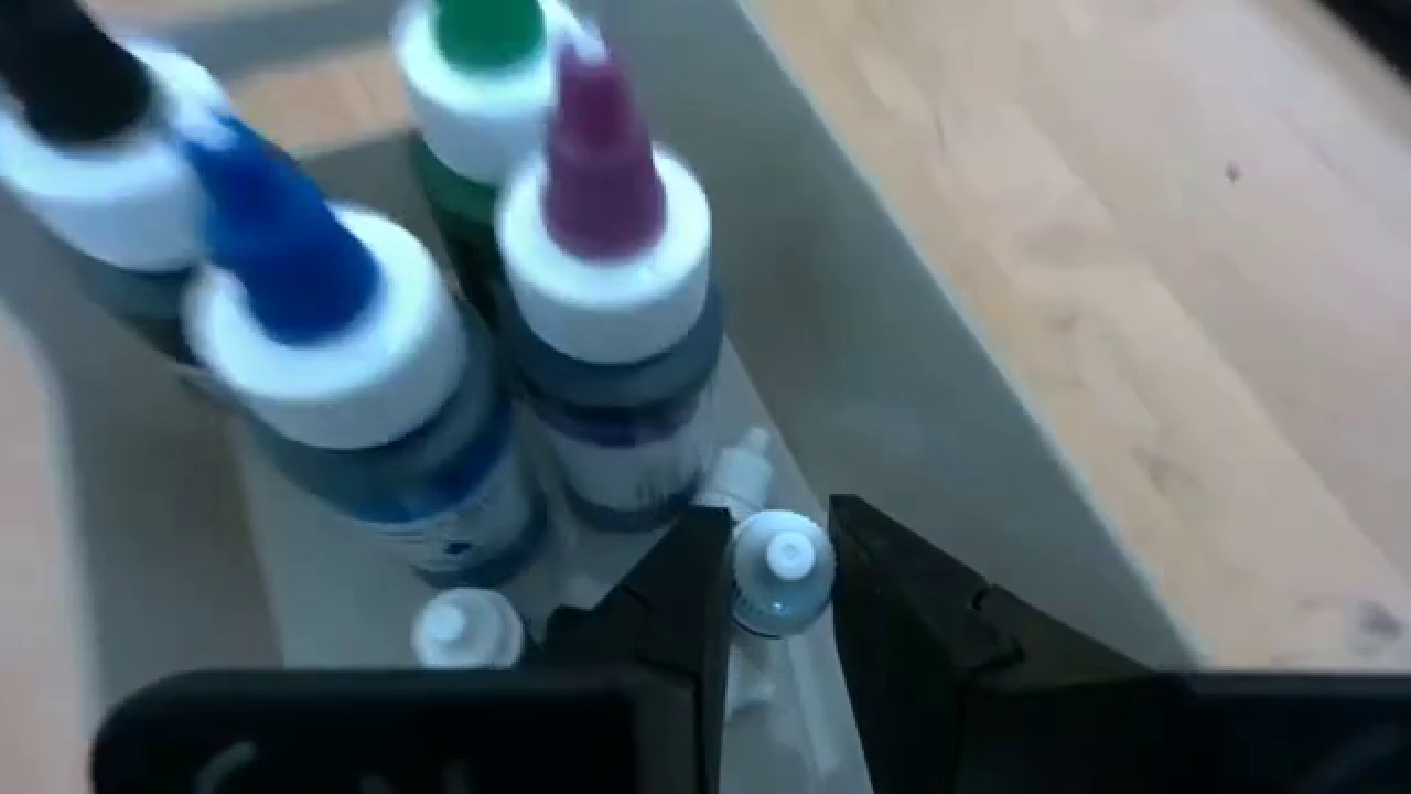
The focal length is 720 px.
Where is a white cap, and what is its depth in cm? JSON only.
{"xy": [468, 631], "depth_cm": 12.1}
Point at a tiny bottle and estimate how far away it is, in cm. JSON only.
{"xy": [95, 173], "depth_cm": 8.6}
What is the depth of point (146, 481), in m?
0.130
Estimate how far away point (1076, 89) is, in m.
0.256
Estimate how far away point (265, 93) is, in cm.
22.1
